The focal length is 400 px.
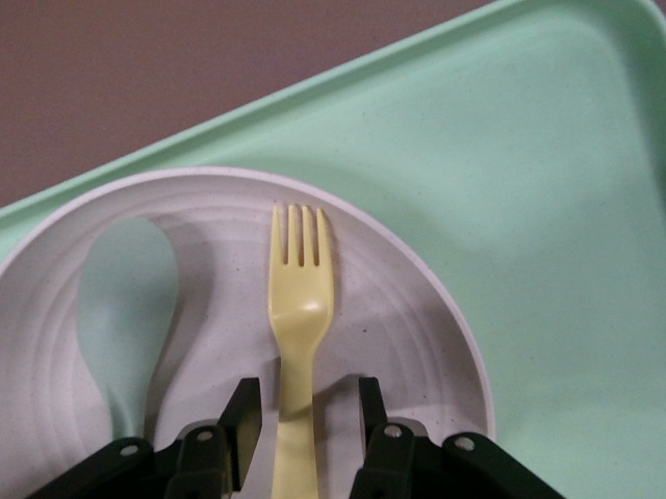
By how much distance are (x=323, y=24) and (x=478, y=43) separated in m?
0.06

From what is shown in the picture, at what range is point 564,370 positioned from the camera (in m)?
0.16

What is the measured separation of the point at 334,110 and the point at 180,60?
2.53 inches

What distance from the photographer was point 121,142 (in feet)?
0.53

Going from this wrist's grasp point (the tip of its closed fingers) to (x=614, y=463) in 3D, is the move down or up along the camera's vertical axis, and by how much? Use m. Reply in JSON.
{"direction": "down", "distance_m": 0.028}

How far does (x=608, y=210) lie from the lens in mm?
153

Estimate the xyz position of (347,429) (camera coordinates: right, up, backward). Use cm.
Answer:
(0.5, -7.4, -16.6)

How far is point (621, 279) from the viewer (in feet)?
0.51

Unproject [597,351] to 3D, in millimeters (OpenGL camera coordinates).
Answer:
(105, -41, -160)

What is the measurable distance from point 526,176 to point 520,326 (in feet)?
0.20

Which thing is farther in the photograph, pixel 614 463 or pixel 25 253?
pixel 614 463

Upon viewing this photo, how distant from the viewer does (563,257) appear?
156 mm

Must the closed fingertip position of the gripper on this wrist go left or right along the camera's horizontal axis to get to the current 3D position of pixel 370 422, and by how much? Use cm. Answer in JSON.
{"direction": "right", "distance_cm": 2.2}

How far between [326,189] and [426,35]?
6.5 centimetres

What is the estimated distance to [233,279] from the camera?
0.523 ft

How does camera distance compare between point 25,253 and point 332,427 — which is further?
point 332,427

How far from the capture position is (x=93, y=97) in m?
0.16

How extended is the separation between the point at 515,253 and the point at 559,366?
0.166ft

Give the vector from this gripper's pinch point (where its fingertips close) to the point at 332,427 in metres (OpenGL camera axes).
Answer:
(0.010, -0.014, -0.003)

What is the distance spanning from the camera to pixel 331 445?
0.17m

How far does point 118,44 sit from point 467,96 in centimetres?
13.8

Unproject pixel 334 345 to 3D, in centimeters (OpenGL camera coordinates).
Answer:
(0.0, -3.8, -16.2)

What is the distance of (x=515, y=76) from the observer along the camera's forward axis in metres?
0.15

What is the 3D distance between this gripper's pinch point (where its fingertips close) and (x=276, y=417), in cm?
1.7

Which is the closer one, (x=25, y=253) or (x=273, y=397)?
(x=25, y=253)
